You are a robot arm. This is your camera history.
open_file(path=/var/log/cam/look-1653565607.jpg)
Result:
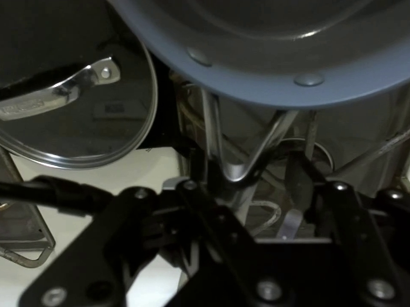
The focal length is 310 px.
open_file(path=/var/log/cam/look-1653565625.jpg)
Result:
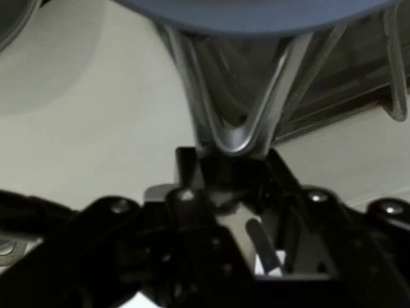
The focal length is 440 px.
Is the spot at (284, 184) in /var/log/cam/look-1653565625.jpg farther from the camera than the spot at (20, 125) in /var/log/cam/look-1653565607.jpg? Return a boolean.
false

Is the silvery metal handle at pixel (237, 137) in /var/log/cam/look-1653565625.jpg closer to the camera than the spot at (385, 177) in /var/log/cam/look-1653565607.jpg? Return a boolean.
true

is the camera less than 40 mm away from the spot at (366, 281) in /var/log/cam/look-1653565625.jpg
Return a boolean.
false

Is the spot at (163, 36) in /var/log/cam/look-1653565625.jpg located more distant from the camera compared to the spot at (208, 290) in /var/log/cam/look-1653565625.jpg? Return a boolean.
true

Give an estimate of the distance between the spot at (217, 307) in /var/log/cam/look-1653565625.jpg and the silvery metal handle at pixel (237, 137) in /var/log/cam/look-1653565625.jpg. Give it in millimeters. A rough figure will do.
roughly 85 mm

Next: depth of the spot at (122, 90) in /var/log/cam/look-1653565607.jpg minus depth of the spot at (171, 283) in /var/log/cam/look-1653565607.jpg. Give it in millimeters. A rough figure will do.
roughly -163 mm

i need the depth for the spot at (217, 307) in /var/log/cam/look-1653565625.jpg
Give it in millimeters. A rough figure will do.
roughly 83 mm

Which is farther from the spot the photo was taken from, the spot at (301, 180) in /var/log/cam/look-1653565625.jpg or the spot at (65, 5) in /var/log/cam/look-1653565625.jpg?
the spot at (301, 180) in /var/log/cam/look-1653565625.jpg

